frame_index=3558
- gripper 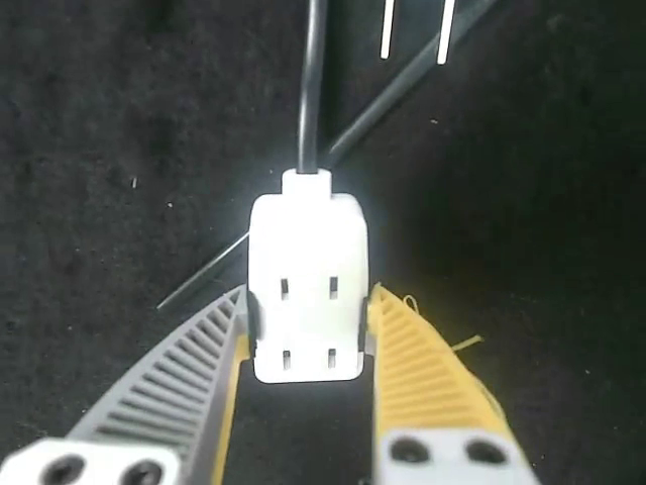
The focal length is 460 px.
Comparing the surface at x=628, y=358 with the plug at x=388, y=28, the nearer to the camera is the plug at x=388, y=28.
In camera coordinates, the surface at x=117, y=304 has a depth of 135 millimetres.
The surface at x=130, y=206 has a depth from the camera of 122 millimetres.
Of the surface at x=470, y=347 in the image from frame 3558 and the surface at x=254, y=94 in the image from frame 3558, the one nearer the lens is the surface at x=254, y=94 in the image from frame 3558.
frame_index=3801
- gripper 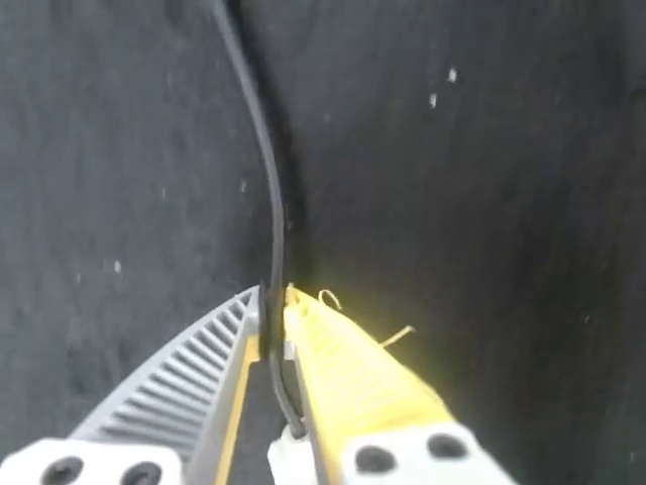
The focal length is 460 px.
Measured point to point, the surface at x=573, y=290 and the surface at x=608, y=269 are 10 millimetres apart.
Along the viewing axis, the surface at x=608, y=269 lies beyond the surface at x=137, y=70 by 21 millimetres.
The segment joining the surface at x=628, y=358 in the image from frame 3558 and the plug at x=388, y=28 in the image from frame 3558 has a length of 124 millimetres.
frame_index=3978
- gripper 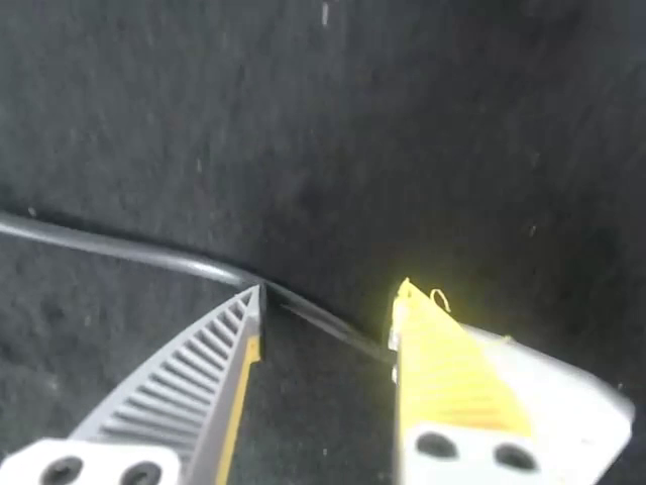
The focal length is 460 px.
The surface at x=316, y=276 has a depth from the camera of 123 millimetres.
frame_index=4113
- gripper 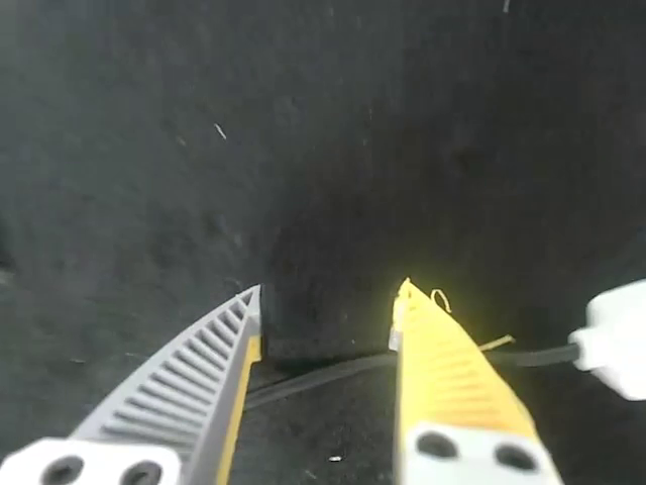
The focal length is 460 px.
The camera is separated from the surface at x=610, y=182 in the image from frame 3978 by 123 millimetres.
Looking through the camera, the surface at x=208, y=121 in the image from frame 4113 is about 127 millimetres away.
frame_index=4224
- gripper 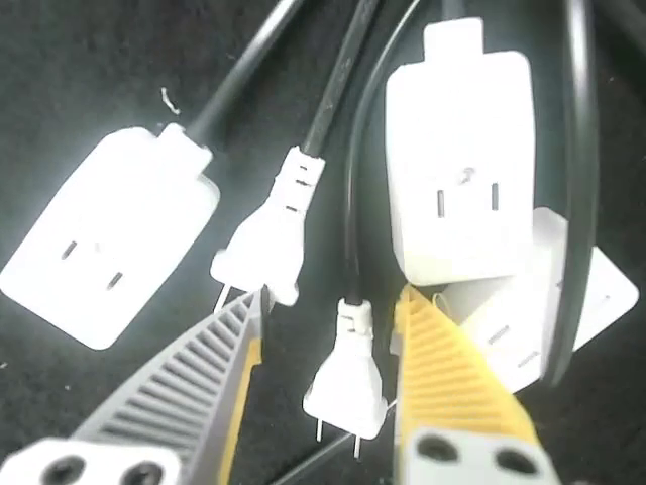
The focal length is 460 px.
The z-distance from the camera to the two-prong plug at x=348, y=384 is 121 millimetres.
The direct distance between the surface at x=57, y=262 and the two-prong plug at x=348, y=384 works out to 77 millimetres.
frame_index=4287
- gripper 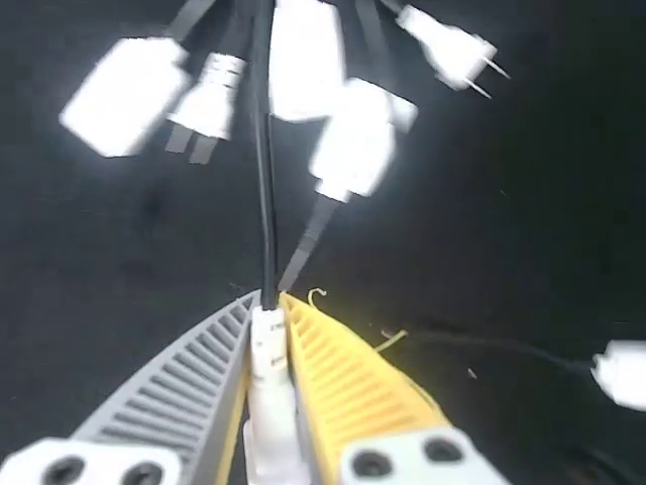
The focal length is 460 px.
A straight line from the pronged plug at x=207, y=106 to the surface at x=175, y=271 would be 88 millimetres long.
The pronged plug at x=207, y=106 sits 217 millimetres from the camera.
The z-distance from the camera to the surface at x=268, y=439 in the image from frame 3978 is 131 millimetres.
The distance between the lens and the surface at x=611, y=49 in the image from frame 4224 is 96 millimetres.
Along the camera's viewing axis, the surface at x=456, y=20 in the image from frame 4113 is 127 millimetres out.
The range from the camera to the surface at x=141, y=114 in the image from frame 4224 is 110 millimetres.
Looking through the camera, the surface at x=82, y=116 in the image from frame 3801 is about 104 millimetres away.
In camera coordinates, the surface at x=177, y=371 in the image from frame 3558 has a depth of 92 millimetres.
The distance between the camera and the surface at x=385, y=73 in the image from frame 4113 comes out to 128 millimetres.
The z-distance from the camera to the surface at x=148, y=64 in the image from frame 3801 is 102 millimetres.
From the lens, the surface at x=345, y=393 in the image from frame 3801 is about 88 millimetres away.
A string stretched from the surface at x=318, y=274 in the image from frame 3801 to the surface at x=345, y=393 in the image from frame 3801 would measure 37 millimetres.
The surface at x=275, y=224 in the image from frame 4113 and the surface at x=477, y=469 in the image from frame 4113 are 82 millimetres apart.
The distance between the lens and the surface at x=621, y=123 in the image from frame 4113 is 133 millimetres.
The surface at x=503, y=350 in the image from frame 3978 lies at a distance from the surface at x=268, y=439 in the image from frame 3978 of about 70 millimetres.
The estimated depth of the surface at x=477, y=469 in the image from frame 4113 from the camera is 69 millimetres.
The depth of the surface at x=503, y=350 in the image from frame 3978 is 125 millimetres.
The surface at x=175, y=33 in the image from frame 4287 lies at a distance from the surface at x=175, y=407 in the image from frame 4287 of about 181 millimetres.
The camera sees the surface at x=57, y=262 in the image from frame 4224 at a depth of 104 millimetres.
